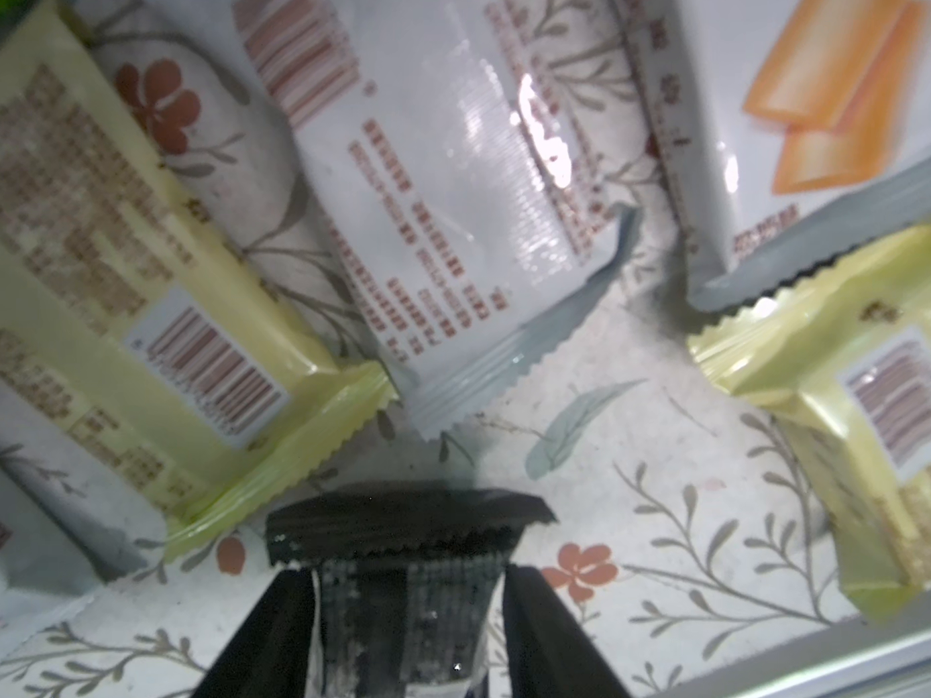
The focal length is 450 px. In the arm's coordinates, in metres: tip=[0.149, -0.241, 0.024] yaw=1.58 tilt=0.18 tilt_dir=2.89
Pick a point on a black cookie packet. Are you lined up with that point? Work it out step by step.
Black cookie packet: pixel (406, 629)
Spot straight below the gripper: (401, 591)
Offset right in the picture: about 0.001 m
Offset up in the picture: about -0.002 m
Picture right, in the arm's axes = (cos(yaw), sin(yaw)) = (cos(1.58), sin(1.58)) = (-0.009, 1.000)
Picture up, in the arm's axes = (-sin(yaw), cos(yaw)) = (-1.000, -0.009)
Move = offset right * picture right + offset up * picture up = 0.001 * (-0.009, 1.000) + (-0.002) * (-1.000, -0.009) = (0.002, 0.001) m
Target = tip + move = (0.149, -0.241) + (0.002, 0.001) = (0.151, -0.240) m
Length of the move = sqrt(0.002^2 + 0.001^2) = 0.002 m
Lined up (within 0.02 m)? 0.002 < 0.02, so yes
